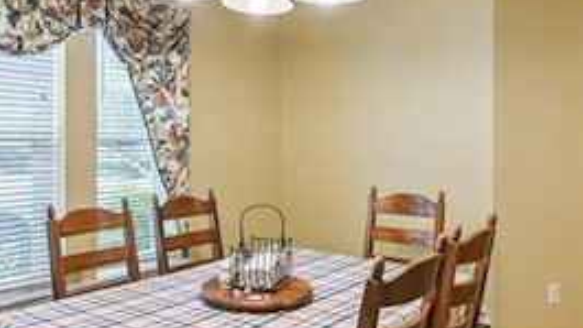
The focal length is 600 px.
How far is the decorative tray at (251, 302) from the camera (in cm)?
197.8
